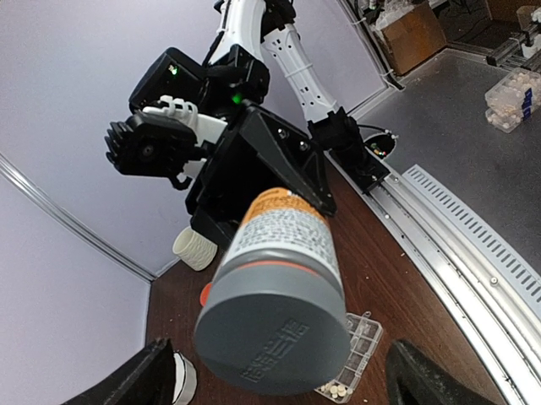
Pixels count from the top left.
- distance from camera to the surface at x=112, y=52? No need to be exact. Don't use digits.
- twenty-two inches
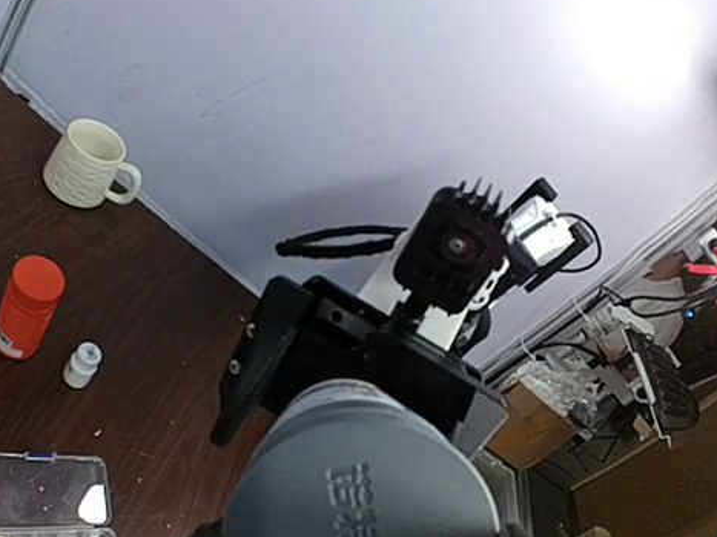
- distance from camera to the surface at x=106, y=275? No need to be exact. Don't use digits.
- twenty-four inches
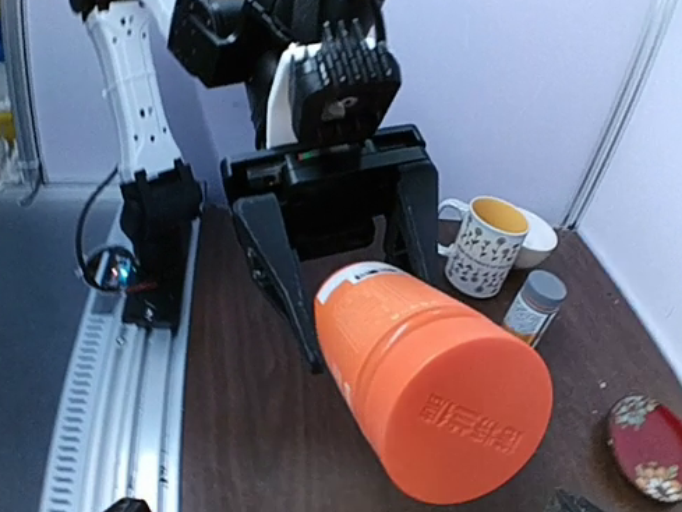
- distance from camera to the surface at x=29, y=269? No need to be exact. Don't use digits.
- twenty-one inches
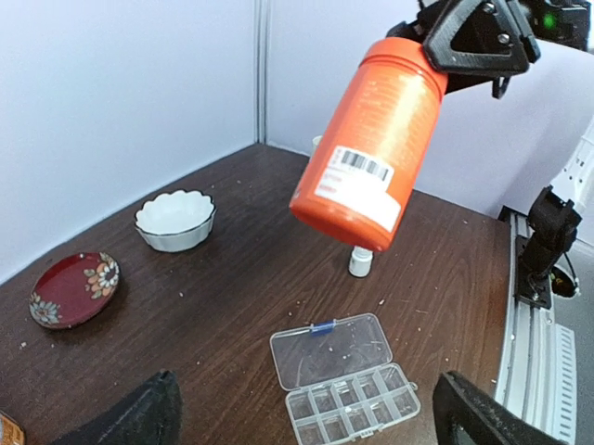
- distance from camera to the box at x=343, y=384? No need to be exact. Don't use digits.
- twelve inches
